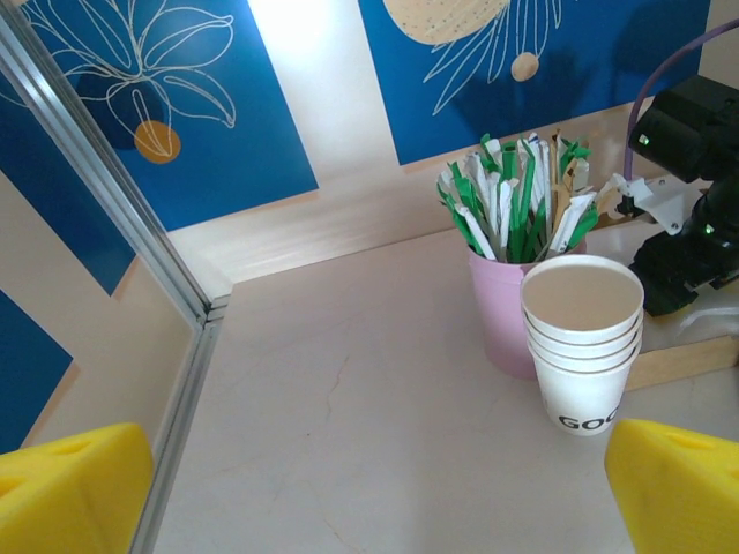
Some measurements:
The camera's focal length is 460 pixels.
The point at (274, 162) is at a depth of 25.5 in.
The distance from the camera to the point at (594, 343) is 12.6 in.
The point at (274, 162) lies at a distance from the point at (188, 398) of about 13.9 in.
Seen from the camera, the point at (546, 49) lies at a depth of 22.6 in.
The depth of the point at (351, 172) is 26.1 in.
The image puts the point at (424, 311) at a depth of 23.7 in.
The distance from the point at (424, 311) to the point at (546, 49) is 14.6 in.
Straight-line distance, the point at (351, 172) to the point at (393, 122): 3.7 in.
